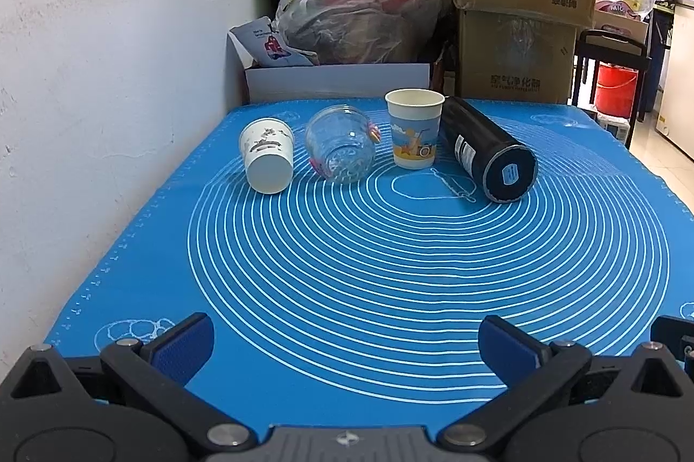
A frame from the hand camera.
1. Measuring each object's horizontal distance from the right edge of the image, which is farther, the black cylindrical bottle located at (488,156) or the white paper cup located at (266,154)?
The white paper cup.
2. For a vector drawn from the printed paper cup located at (413,127) to the white paper cup located at (266,154) in image coordinates, does its horizontal component point left or right?
Left.
